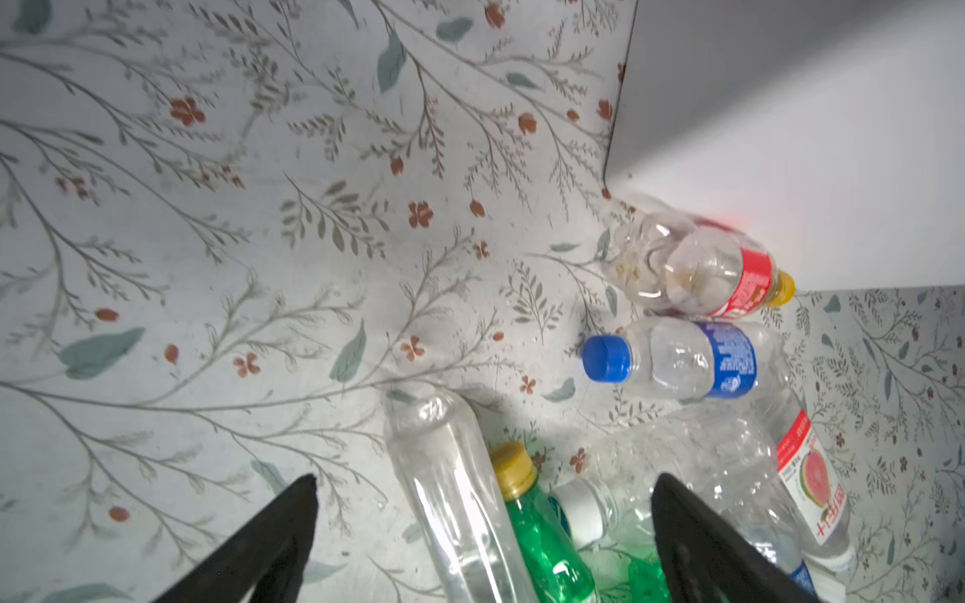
Does the blue label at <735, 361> need moving right or left to be centred horizontally in the frame?
=> Left
quick one: does the green bottle at <561, 576> move right or left to get to the blue label?
=> Right
Which lateral direction should the blue-capped bottle at <675, 359> be displaced in so that it is horizontally centred in the frame, the camera remaining stationary?
=> Left
From what you can see on screen, is the green bottle at <561, 576> up or down from the blue label?
=> Down
For the blue-capped bottle at <675, 359> to reach the green bottle at <561, 576>, which vertical direction in the image does it need to move?
=> Down
